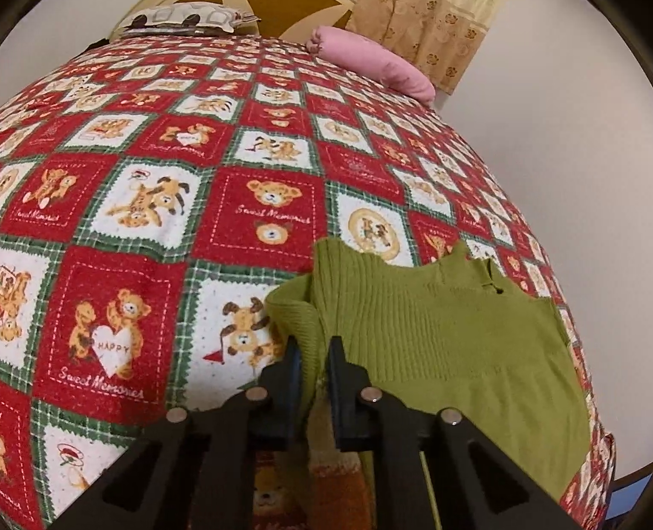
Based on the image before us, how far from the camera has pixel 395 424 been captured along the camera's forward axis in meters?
0.059

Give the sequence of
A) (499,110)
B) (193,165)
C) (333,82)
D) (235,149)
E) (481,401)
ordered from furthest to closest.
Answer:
(499,110) → (333,82) → (235,149) → (193,165) → (481,401)

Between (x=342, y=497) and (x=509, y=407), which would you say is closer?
(x=342, y=497)

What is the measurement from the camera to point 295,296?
0.141m

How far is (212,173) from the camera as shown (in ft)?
0.604

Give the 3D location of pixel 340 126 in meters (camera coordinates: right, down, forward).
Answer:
(0.023, -0.202, 0.339)

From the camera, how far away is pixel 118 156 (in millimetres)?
152

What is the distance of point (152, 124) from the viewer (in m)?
0.192

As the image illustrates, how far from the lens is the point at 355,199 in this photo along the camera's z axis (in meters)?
0.228

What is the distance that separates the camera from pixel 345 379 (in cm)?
8.2

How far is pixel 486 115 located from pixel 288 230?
2029 mm

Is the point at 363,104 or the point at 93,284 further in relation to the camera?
the point at 363,104

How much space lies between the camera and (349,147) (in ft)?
0.976

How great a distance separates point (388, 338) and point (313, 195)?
5.08 inches

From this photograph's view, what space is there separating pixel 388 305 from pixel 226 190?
0.140 meters

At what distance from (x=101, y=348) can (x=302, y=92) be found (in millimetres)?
464

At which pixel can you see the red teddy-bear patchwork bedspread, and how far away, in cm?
[150, 200], 14.6 cm

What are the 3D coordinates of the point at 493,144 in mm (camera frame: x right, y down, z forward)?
(1224, -884, 1459)
